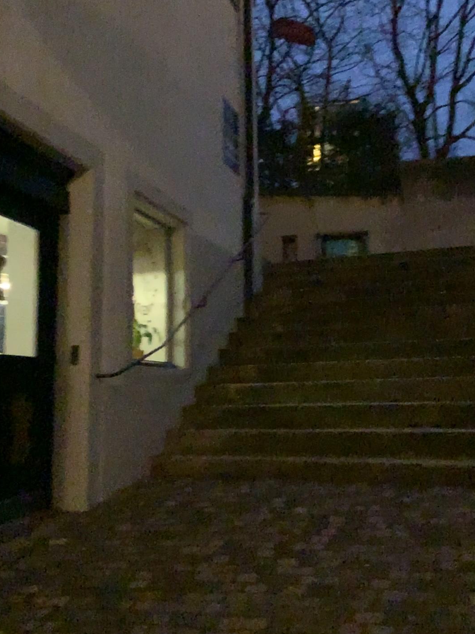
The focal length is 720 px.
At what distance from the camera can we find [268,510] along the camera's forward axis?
4018 millimetres

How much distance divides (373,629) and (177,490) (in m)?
2.24

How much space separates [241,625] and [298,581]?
0.41 meters

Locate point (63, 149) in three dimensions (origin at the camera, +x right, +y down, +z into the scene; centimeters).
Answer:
(-104, -100, 430)

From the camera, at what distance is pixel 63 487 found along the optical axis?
14.3 ft

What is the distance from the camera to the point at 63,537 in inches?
151

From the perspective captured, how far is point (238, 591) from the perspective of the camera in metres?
2.97

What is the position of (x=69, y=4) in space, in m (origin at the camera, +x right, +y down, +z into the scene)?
(-1.01, -1.88, 4.31)

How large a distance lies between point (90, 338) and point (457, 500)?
93.3 inches

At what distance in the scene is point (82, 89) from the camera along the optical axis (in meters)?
4.42

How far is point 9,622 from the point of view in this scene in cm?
287

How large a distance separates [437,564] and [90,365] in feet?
7.86

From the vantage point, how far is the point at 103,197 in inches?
184

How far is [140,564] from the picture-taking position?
11.1 ft

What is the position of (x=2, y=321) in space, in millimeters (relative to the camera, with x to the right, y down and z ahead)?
(-1449, 29, 4486)

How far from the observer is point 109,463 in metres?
4.62
